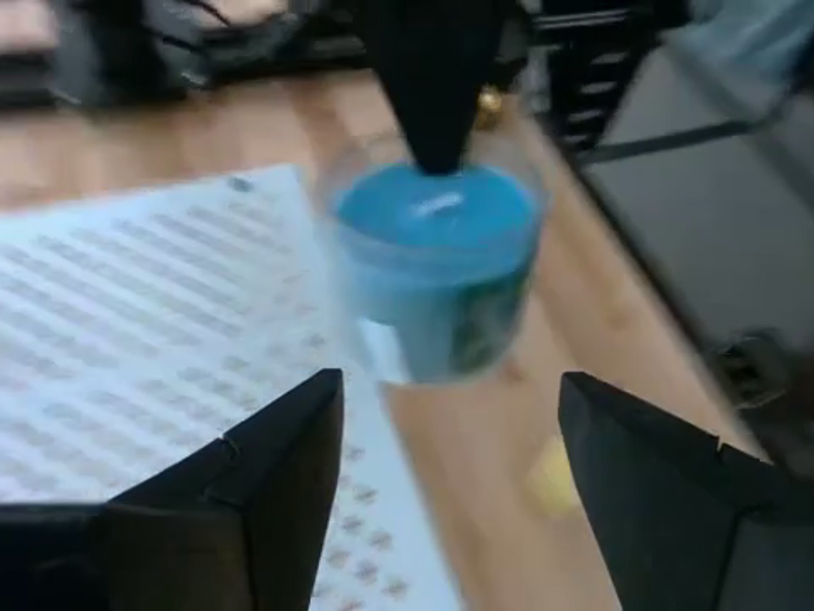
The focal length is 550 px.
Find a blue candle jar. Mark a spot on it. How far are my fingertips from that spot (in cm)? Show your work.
Where the fingertips would meet: pixel (462, 406), depth ~ 11.0 cm
Blue candle jar: pixel (465, 238), depth ~ 12.3 cm
Forward = object depth - fingertip depth = 12.3 - 11.0 = 1.3 cm
Right of the fingertips ~ 0.2 cm
Down from the fingertips ~ -3.5 cm
Distance = sqrt(forward**2 + right**2 + down**2) = sqrt(1.3**2 + 0.2**2 + (-3.5)**2) = 3.7 cm
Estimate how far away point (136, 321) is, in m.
0.220
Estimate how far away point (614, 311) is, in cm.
44.6
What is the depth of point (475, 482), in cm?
35.9
